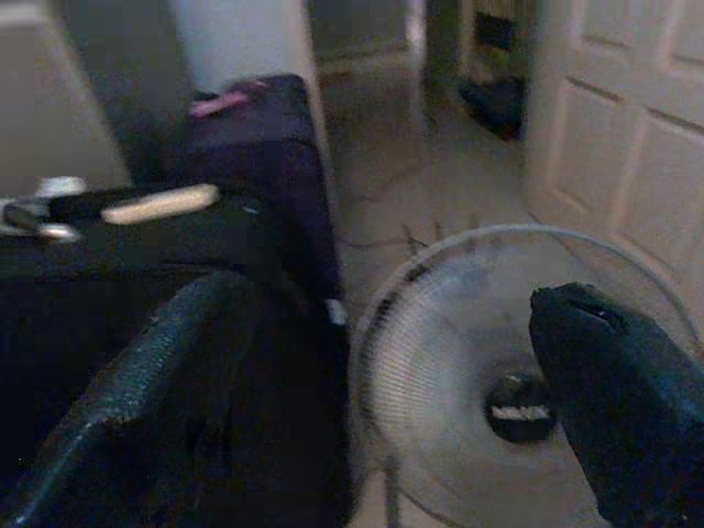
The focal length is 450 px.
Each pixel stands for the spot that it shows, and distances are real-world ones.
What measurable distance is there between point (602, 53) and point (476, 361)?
850 millimetres

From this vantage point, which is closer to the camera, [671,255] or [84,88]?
[84,88]

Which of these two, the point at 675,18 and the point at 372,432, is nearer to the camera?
the point at 372,432

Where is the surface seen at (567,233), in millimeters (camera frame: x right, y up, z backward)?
(261, 37, -545)

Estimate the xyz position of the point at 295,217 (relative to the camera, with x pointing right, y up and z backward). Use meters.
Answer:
(-0.089, 0.071, -0.680)

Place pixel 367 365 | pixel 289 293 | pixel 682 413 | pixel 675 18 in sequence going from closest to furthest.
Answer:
pixel 682 413, pixel 289 293, pixel 367 365, pixel 675 18

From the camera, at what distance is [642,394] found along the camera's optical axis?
6.6 centimetres

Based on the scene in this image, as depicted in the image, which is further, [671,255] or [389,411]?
[671,255]

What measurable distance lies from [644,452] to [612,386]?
1.0cm

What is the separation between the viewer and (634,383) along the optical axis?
68mm

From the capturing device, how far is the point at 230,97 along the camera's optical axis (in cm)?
81.3

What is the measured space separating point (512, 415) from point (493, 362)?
0.07 m

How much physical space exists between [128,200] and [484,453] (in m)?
0.56

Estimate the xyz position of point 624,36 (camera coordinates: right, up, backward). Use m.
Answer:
(0.577, 0.486, -0.946)

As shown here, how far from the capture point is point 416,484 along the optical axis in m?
0.64

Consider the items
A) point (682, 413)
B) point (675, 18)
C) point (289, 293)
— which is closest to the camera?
point (682, 413)

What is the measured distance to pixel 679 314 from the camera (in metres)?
0.52

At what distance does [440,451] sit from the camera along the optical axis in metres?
0.61

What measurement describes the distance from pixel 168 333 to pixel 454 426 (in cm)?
58.2

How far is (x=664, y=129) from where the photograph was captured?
0.90m

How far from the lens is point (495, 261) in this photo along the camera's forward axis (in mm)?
574

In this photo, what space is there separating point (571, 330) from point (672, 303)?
0.55m

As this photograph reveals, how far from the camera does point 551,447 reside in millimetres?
560
